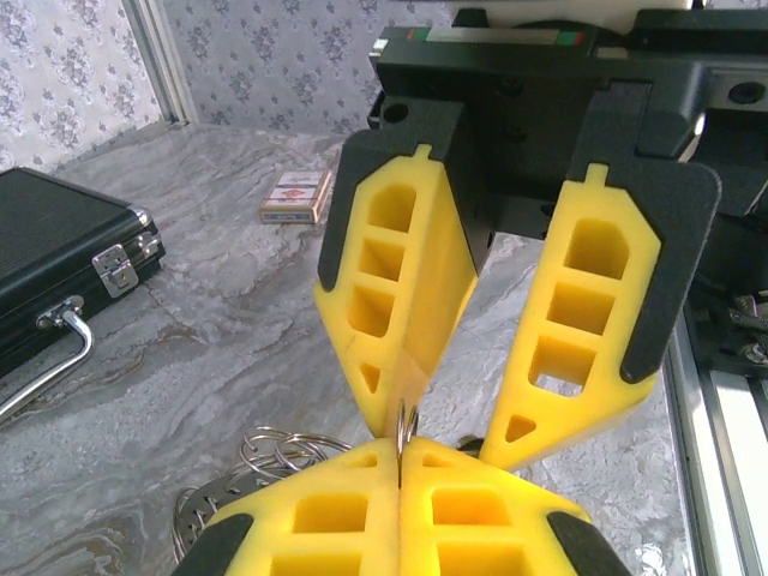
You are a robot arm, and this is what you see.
Operator: Please estimate how far the black case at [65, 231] lies ahead of the gripper tips along its pointing axis. Use centimeters. A rough figure will do. Use a full sentence.
Robot: The remaining forward travel before the fingers are even with the black case is 28 centimeters.
Operator: Tell me whether the black case sits left of the fingers. Return a boolean.
Robot: True
